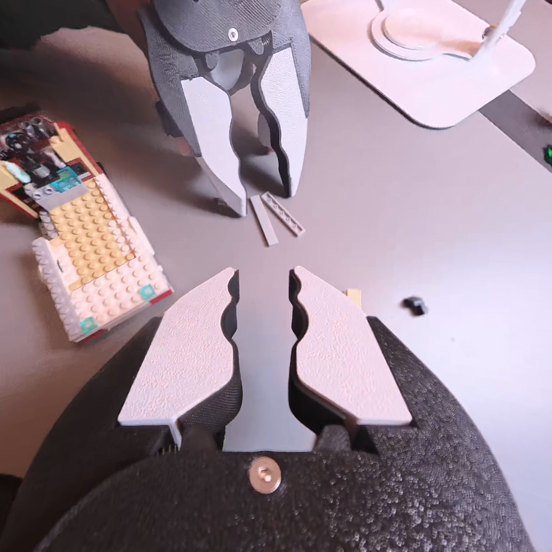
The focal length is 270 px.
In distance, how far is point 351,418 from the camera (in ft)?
0.205

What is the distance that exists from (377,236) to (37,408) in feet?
0.886

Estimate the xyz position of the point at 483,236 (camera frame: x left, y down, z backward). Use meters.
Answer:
(-0.166, -0.031, -0.224)

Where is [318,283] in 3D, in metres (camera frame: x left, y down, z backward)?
(-0.018, 0.004, -0.114)

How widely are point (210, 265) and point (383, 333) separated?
0.484ft

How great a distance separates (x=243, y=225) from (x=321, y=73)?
0.194m

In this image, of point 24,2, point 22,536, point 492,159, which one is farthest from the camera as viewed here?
point 492,159

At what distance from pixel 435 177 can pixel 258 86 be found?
169 millimetres

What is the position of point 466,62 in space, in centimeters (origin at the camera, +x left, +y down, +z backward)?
(-19.4, -21.8, -29.5)

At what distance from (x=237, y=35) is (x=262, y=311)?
167mm

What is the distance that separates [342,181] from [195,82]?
13.5 centimetres

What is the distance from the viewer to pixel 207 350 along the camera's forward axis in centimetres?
7.9

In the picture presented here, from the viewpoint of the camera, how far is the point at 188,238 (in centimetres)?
21.3

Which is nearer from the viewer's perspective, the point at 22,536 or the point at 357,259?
the point at 22,536

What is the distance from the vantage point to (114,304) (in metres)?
0.168

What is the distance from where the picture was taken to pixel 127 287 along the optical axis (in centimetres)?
17.2

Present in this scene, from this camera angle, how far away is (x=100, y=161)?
0.225m

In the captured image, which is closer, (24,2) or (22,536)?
(22,536)

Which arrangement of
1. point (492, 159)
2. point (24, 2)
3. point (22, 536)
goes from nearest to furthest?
1. point (22, 536)
2. point (24, 2)
3. point (492, 159)

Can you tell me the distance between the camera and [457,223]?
0.228 m

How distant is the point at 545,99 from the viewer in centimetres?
28.5

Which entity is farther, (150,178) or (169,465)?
(150,178)

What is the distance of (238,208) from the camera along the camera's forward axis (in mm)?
211
